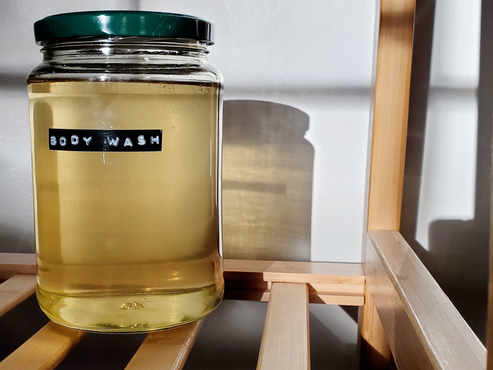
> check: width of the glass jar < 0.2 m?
Yes
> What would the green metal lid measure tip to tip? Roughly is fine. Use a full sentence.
The longest side of the green metal lid is approximately 0.08 m.
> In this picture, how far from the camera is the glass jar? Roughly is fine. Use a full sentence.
From the viewpoint of this photo, the glass jar is 0.33 m away.
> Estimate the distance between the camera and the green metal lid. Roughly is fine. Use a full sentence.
The estimated depth of the green metal lid from the camera is 0.31 m.
